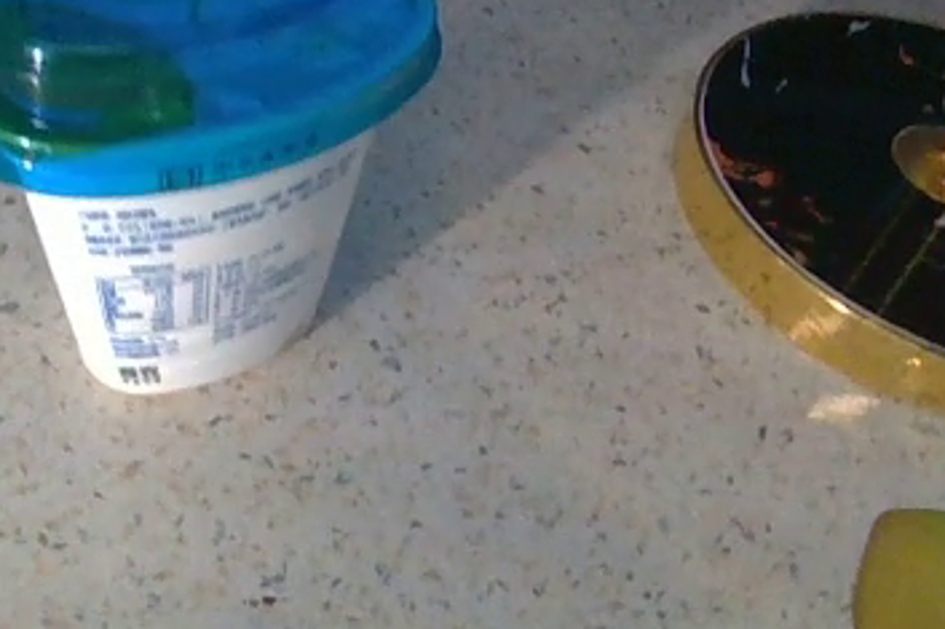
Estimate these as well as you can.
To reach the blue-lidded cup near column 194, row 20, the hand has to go left.
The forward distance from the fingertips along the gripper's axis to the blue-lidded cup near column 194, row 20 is 4.7 inches.
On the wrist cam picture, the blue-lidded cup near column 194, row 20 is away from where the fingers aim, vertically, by 0.5 inches up.
